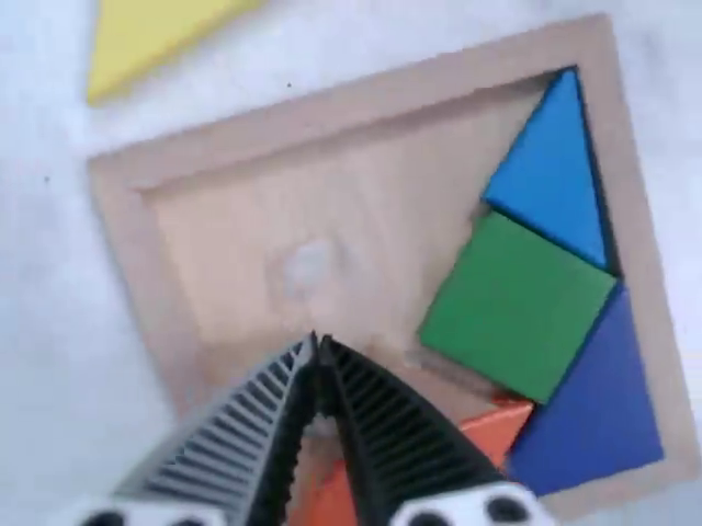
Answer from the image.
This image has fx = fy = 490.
Going from the top of the image toward the bottom, which do you get to later: the dark blue triangle @ <596, 432> or the yellow triangle @ <139, 33>?
Answer: the dark blue triangle
With columns numbered from the left edge, is the column shift that would bring the green square @ <518, 304> to the centre positive or negative?
Answer: negative
With y pointing up, when moving the mouse from the dark blue triangle @ <596, 432> to the light blue triangle @ <542, 185>, is the vertical offset negative or positive?
Answer: positive
From the camera's view, would pushing the light blue triangle @ <542, 185> on its left side make it slide toward the yellow triangle @ <139, 33>?
Answer: no
A card covers exactly one half of the image, left or right. Which half must it be if the green square @ <518, 304> is showing?
Answer: left
From the viewpoint of someone looking out from the camera, is the yellow triangle @ <139, 33> on their right or left?
Answer: left
